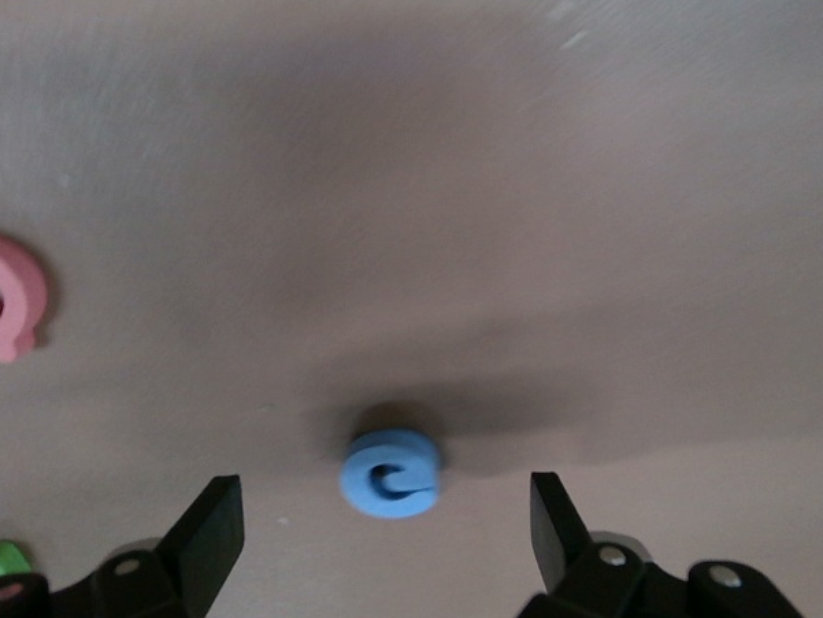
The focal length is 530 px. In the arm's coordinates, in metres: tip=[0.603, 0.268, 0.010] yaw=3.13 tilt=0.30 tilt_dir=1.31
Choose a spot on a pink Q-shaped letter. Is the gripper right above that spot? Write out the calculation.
Pink Q-shaped letter: pixel (8, 321)
Spot straight below the gripper: (387, 477)
Offset right in the picture ≈ -0.109 m
Offset up in the picture ≈ 0.053 m
Picture right, in the arm's axes = (cos(yaw), sin(yaw)) = (cos(3.13), sin(3.13)) = (-1.000, 0.012)
Picture up, in the arm's axes = (-sin(yaw), cos(yaw)) = (-0.012, -1.000)
Move = offset right × picture right + offset up × picture up = -0.109 × (-1.000, 0.012) + 0.053 × (-0.012, -1.000) = (0.108, -0.054) m
New position = tip + move = (0.603, 0.268) + (0.108, -0.054) = (0.711, 0.214) m
Distance to move = √(0.108² + (-0.054)²) = 0.121 m
Lined up (within 0.02 m)? 0.121 ≥ 0.02, so no
